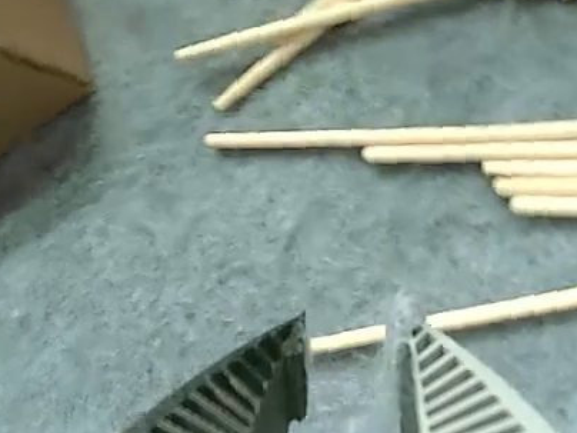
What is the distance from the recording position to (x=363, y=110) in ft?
0.724

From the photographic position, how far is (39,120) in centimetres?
27.8

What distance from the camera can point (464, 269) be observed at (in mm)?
201

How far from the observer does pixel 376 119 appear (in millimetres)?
218

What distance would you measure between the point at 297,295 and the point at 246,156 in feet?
0.179

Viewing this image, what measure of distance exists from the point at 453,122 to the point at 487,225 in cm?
3.5

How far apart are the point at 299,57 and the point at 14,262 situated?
152 millimetres

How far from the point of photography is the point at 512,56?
201mm

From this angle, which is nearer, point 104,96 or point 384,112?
point 384,112

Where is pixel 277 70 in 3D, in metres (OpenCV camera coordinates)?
(-0.004, -0.053, 0.236)

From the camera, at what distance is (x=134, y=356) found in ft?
0.832

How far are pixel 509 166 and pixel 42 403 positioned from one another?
0.208 m

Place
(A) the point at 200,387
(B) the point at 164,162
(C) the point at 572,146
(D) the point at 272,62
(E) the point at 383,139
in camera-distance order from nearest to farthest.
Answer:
(A) the point at 200,387
(C) the point at 572,146
(E) the point at 383,139
(D) the point at 272,62
(B) the point at 164,162

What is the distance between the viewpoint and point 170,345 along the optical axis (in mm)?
247

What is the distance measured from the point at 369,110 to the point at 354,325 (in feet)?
0.240

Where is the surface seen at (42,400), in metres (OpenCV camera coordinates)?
(-0.101, 0.076, 0.272)

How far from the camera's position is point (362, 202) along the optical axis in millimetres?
218

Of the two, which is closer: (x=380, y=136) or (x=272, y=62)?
(x=380, y=136)

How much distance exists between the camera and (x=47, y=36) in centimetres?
25.7

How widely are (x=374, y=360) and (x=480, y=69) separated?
0.101 m

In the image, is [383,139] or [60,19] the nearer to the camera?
[383,139]

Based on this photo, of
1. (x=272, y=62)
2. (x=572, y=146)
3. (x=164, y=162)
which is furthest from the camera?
(x=164, y=162)

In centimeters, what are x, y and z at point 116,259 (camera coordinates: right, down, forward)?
(-6.8, 1.7, 26.1)
